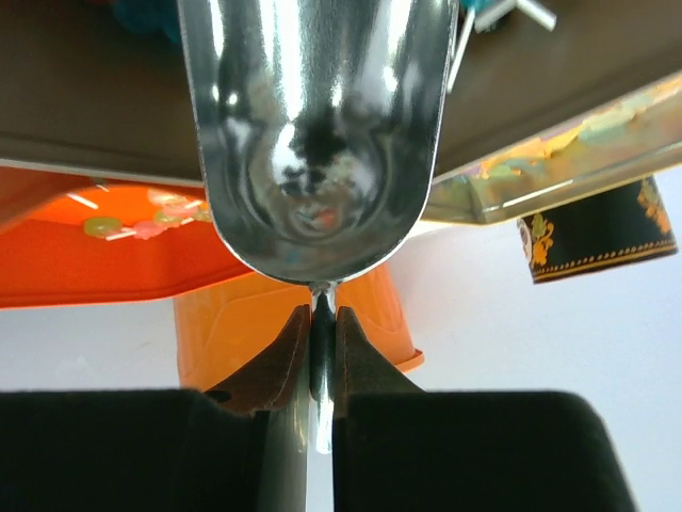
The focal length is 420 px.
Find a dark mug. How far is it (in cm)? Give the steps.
Pixel: (619, 226)
Opposite edges: (585, 198), (606, 267)
Size in pixels = sqrt((606 - 585)^2 + (267 - 198)^2) = 72 px
Real size: about 5.3 cm
Depth = focal length * real size / size in pixels = 420 * 5.3 / 72 = 30.9 cm
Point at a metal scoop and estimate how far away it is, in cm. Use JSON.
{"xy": [318, 95], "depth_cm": 10.6}
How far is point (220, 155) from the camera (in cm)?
10.7
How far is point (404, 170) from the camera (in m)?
0.111
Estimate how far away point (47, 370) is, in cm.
58.7
